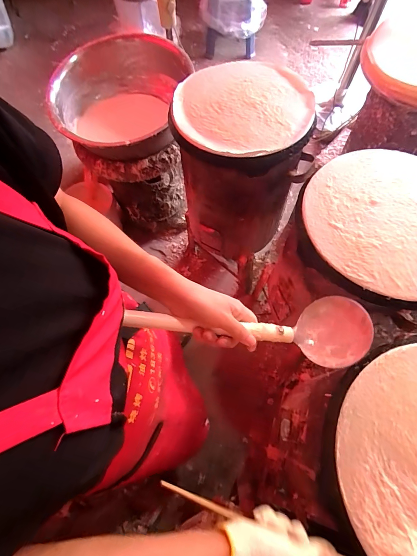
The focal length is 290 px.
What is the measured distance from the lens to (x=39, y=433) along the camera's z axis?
209mm

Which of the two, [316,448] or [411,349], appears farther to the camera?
[316,448]

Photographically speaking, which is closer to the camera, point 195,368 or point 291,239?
point 291,239

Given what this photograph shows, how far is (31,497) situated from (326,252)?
575 millimetres

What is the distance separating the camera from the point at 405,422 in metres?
0.46

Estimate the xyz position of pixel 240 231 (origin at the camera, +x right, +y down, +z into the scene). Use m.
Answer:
(0.105, -0.155, 0.977)

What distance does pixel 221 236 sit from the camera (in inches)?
40.28

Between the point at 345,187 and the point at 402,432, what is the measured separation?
1.596ft

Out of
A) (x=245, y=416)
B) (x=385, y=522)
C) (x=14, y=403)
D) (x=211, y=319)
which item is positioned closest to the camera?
(x=14, y=403)

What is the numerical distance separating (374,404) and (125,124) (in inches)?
48.20

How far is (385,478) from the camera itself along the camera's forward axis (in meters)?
0.43

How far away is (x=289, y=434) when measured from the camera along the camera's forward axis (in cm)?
72.8

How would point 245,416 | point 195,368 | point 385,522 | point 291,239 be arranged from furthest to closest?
point 195,368 → point 245,416 → point 291,239 → point 385,522

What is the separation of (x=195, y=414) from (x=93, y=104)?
119.5cm

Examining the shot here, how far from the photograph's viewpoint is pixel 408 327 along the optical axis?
64.8cm

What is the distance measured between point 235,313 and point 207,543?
27.5 cm

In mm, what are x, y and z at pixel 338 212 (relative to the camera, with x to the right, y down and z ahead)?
(281, -141, 638)

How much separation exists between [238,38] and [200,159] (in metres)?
1.80

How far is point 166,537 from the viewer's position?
0.35 meters

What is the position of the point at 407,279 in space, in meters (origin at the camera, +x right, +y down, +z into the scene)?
(0.384, 0.002, 0.568)

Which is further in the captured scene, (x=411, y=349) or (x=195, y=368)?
(x=195, y=368)

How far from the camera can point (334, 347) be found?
0.41 m

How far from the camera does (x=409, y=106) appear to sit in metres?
0.78
